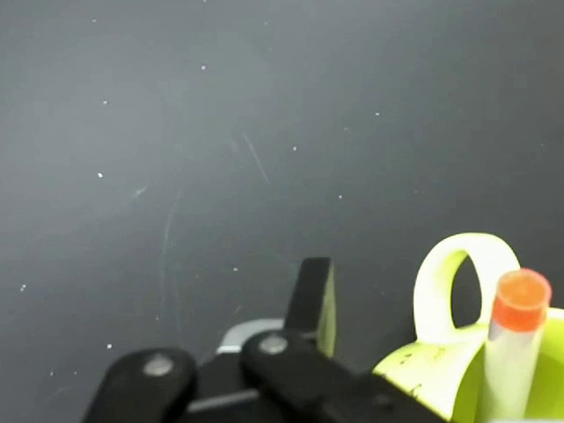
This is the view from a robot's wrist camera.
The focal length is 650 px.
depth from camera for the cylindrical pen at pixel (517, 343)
About 18.3 centimeters from the camera.
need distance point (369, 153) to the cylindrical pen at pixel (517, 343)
That's roughly 15.7 centimeters.
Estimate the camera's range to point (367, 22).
34.5 centimeters or so.
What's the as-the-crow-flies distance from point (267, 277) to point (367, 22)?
About 15.1 centimeters apart.
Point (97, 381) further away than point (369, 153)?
no
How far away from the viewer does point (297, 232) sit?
That's 30.2 centimeters.
